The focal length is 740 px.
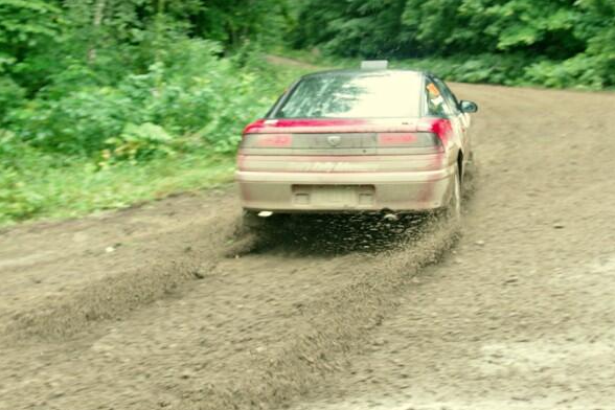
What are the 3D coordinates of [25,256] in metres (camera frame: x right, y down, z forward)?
(-2.36, 0.43, 6.27)

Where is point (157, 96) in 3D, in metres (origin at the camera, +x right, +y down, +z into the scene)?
(-2.22, -1.60, 10.97)

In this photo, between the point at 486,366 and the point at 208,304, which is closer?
the point at 486,366

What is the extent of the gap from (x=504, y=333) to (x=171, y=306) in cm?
214

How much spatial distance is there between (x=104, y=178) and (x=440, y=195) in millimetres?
4668

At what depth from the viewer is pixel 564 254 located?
5.58 metres

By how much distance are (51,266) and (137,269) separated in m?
0.85

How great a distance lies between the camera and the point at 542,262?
5449 millimetres

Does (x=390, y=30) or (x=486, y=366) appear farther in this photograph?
(x=390, y=30)

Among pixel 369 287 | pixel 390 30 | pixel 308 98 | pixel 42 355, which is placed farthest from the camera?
pixel 390 30

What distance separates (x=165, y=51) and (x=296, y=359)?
9.50m

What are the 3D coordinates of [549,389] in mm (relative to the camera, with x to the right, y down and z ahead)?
(1125, 857, 3445)

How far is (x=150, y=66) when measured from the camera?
11582mm

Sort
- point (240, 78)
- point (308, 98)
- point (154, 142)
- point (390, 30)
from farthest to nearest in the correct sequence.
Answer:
1. point (390, 30)
2. point (240, 78)
3. point (154, 142)
4. point (308, 98)

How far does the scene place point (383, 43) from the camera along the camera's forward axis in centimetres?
4312

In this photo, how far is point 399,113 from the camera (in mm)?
6232

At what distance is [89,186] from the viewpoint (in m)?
8.60

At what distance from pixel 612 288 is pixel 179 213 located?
4417mm

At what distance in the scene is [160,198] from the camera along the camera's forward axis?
329 inches

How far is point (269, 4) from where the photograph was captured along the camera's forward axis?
1783 centimetres

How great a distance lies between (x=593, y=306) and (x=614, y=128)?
28.7 ft

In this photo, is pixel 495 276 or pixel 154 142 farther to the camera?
pixel 154 142

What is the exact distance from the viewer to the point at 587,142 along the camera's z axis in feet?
36.0
